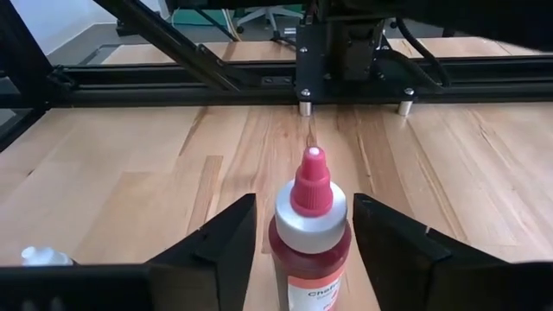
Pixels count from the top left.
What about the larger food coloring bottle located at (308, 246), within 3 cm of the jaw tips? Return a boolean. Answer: true
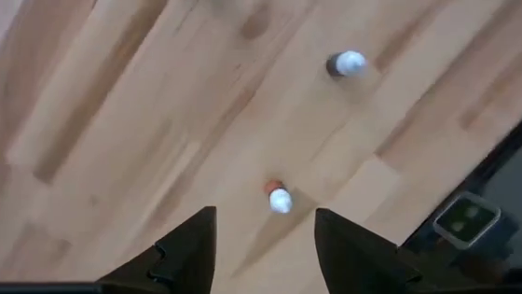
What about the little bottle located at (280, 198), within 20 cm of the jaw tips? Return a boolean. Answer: true
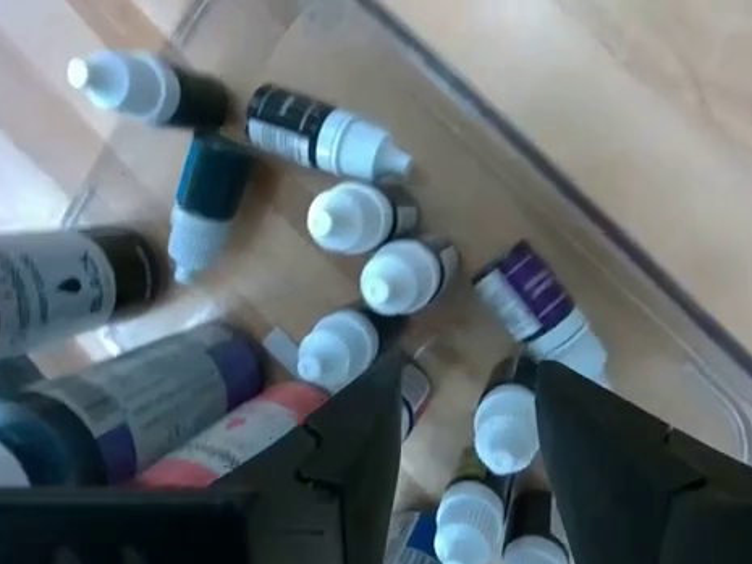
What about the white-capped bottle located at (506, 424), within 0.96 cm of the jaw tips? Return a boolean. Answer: false
